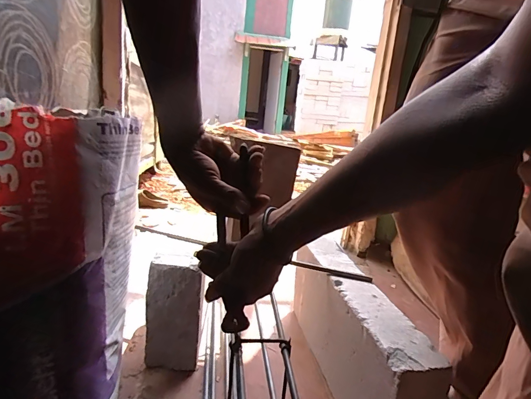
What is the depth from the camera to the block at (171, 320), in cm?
65.0
